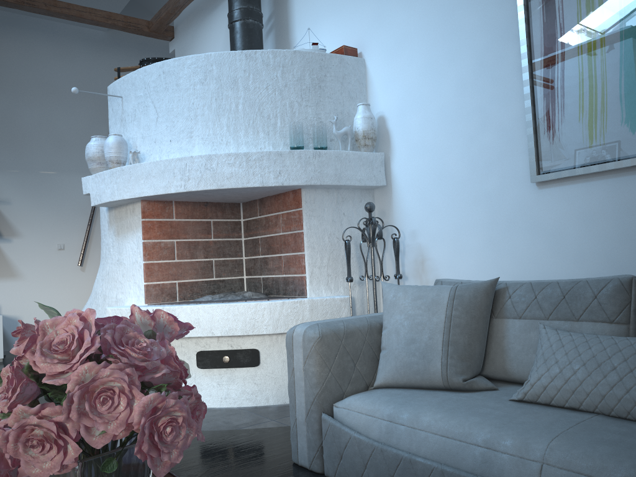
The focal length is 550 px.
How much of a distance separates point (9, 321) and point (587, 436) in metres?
6.80

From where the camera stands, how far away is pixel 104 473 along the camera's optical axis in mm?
561

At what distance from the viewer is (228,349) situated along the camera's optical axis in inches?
138

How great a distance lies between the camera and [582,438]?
155 centimetres

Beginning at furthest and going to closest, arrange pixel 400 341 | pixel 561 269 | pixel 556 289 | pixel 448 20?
pixel 448 20
pixel 561 269
pixel 400 341
pixel 556 289

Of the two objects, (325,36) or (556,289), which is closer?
(556,289)

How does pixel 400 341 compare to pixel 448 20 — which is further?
pixel 448 20

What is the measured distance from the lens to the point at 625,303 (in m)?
1.93

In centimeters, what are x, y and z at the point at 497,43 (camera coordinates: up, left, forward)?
(108, -99, 304)

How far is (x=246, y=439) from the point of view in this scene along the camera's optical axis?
280cm

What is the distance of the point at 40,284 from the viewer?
6876 mm

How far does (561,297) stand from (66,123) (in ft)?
22.4

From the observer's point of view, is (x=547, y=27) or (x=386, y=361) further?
(x=547, y=27)

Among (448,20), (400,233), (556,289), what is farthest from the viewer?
(400,233)

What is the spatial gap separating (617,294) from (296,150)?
2083 millimetres

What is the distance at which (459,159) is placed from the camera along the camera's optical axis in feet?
10.7

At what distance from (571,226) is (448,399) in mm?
1225

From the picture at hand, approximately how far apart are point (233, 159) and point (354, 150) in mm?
869

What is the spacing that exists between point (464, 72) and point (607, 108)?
0.91 metres

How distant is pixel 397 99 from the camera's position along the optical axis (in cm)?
366

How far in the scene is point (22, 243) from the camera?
6.79 meters

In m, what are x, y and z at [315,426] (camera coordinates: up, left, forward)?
(-0.78, 0.01, 2.28)

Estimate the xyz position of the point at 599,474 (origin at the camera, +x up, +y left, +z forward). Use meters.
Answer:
(-0.60, -0.72, 1.41)
